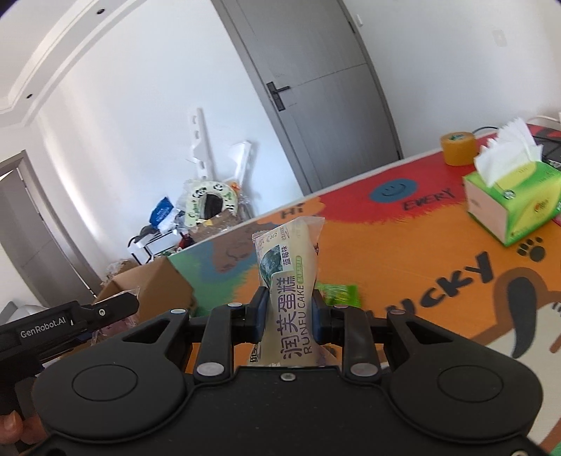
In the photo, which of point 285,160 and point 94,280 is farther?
point 94,280

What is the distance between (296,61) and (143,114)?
48.75 inches

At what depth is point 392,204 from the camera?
41.7cm

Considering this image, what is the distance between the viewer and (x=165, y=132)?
1782 millimetres

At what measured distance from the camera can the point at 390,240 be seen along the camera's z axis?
34.4 cm

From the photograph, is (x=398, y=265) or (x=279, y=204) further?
(x=279, y=204)

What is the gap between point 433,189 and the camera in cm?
39.9

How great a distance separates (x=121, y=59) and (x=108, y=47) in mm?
208

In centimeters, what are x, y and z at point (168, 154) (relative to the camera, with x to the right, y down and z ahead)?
(-95.1, -61.1, 187.1)

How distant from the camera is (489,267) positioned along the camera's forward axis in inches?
8.73

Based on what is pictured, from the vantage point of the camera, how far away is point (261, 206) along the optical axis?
209.3 cm

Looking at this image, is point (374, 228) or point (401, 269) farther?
point (374, 228)

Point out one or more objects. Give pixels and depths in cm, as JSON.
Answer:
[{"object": "cream cake packet", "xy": [289, 266], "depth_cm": 13.5}, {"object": "green snack packet", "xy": [338, 294], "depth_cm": 26.9}, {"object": "colourful table mat", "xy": [403, 266], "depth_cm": 29.3}, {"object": "green tissue box", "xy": [512, 207], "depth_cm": 20.0}, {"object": "yellow tape roll", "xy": [458, 149], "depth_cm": 41.1}]

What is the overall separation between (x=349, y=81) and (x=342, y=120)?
1.011 feet

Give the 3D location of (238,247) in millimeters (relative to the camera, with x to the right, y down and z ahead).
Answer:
(-100, 32, 526)

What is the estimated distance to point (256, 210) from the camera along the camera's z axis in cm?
210.4

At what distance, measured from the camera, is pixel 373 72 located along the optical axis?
1.584 metres

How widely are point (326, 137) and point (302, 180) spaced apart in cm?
38.6
